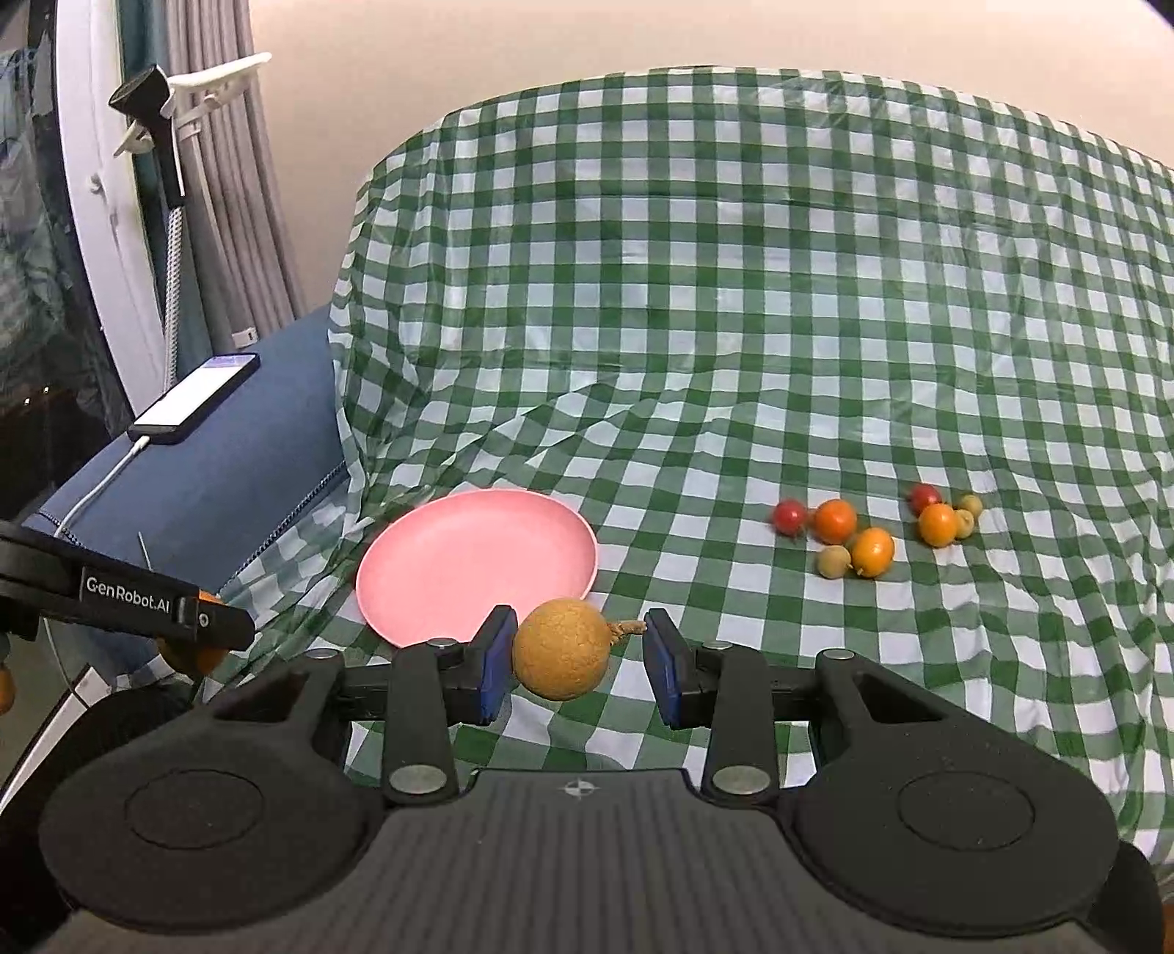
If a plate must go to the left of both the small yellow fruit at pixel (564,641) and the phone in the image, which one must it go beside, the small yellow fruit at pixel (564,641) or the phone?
the phone

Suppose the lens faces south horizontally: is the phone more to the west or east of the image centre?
east

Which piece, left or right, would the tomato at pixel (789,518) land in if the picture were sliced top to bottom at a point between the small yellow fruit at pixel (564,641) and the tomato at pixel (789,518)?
right

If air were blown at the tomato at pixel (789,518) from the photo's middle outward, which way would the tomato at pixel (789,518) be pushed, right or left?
right

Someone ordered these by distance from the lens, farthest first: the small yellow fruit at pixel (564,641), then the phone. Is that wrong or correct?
wrong

